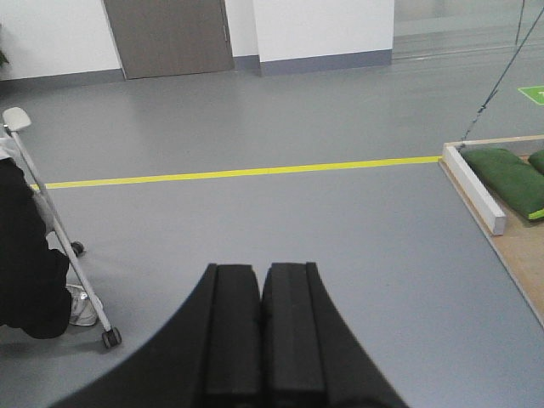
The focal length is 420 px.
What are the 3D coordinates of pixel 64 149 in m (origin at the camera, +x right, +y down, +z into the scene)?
(-1.151, -0.210, 2.477)

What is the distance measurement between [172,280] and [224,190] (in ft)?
1.807

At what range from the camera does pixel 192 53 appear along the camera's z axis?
340.2 centimetres

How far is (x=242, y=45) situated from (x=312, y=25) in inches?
24.04

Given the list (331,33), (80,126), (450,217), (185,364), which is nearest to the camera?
(185,364)

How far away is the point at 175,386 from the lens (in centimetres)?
7.8

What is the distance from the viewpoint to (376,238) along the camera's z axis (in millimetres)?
1476

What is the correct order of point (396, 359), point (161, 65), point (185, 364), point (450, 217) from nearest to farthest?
point (185, 364) → point (396, 359) → point (450, 217) → point (161, 65)

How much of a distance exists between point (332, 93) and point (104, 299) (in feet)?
6.283

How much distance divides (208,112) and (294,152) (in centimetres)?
84.6

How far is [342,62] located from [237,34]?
0.851 metres

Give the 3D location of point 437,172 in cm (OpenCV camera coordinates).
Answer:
(74.0, -5.2, 178.4)

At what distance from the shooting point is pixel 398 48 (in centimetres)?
311.0

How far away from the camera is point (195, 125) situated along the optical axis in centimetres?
255.3

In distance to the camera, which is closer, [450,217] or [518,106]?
[450,217]

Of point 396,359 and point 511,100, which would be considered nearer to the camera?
point 396,359

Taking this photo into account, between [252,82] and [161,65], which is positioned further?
[161,65]

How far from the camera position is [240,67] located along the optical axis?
11.256 feet

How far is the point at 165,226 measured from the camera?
5.550 feet

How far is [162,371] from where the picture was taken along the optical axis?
0.082 m

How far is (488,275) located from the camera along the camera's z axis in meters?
1.274

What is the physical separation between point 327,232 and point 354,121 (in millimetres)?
985

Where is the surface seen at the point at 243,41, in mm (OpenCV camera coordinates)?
(-142, -1129, 3313)
